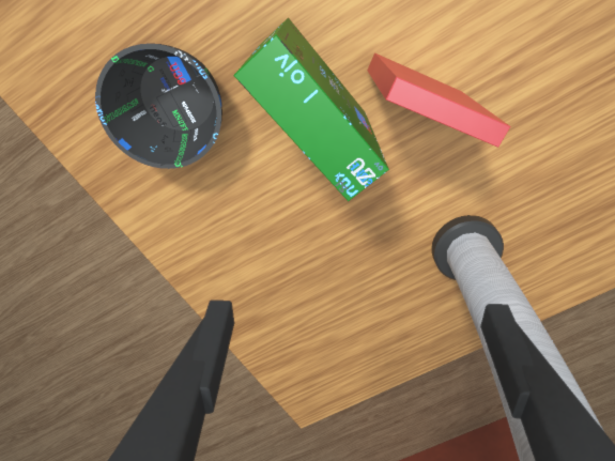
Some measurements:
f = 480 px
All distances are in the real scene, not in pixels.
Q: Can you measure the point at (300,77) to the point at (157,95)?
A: 257 millimeters
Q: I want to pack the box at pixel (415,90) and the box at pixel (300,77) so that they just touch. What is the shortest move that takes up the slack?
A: 30 millimeters
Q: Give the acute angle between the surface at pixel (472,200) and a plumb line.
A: 90 deg
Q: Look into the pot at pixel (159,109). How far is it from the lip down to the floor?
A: 73 millimeters
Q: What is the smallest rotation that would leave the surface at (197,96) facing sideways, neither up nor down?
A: 90 deg
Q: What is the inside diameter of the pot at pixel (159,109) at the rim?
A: 112 millimeters
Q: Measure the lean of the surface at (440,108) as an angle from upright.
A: 90 deg
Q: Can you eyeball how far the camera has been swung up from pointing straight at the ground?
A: 27 deg
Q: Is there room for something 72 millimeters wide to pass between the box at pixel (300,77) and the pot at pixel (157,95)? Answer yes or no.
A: no
